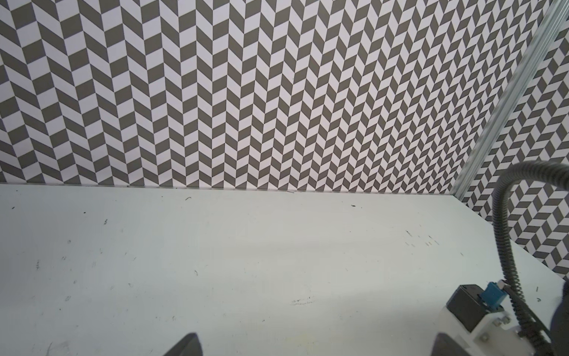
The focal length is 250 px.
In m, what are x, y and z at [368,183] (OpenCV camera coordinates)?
(0.234, 0.017, 0.672)

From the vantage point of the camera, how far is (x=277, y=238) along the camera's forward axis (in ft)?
1.483

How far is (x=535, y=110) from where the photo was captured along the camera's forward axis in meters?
0.602

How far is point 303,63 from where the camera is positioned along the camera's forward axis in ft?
1.640

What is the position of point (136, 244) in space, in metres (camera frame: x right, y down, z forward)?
(-0.222, 0.097, 0.392)

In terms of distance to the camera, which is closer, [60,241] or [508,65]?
[60,241]

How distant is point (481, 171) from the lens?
2.361 ft

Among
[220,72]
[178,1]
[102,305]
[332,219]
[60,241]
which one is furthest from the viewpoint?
[332,219]

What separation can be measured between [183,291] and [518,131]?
0.862 meters

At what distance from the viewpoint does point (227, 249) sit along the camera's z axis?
16.11 inches

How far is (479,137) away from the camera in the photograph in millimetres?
705

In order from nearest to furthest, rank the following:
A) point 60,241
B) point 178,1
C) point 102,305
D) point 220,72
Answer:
point 102,305
point 60,241
point 178,1
point 220,72

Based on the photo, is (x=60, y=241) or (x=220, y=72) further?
(x=220, y=72)

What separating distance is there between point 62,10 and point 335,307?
0.541 metres

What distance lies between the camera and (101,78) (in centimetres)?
43.4

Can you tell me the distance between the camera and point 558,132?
0.555m

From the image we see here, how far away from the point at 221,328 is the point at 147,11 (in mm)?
435

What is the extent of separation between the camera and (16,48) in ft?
1.300

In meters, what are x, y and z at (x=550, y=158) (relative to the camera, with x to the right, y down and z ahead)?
(0.652, -0.047, 0.565)

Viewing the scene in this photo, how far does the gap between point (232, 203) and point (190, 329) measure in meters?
0.263

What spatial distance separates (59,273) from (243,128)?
34.8 centimetres

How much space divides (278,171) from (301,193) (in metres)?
0.074
